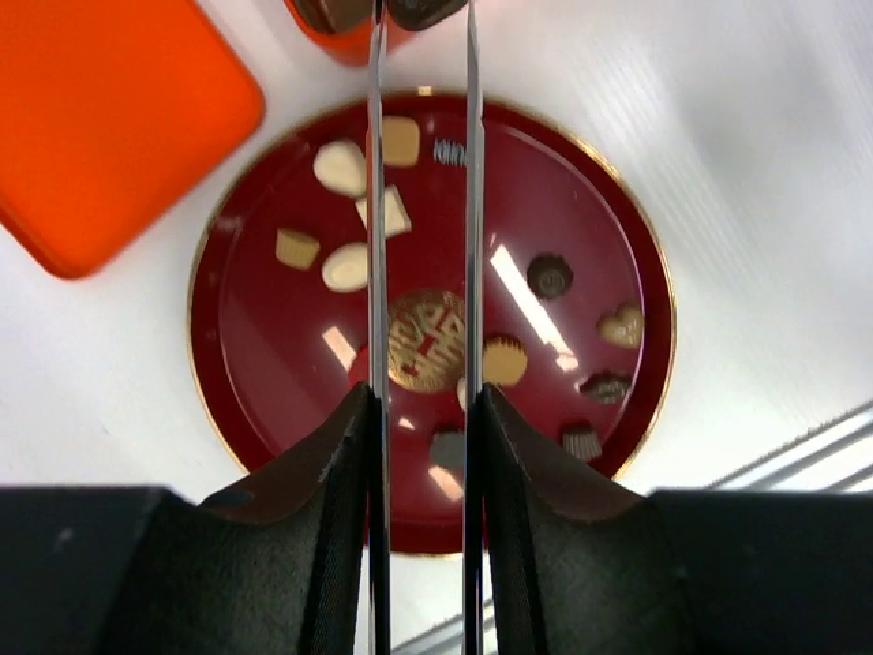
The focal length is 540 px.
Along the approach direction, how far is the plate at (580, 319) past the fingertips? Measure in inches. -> 5.6 inches.
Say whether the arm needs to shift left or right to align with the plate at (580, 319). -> Right.
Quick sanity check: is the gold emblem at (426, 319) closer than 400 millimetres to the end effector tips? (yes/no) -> Yes.
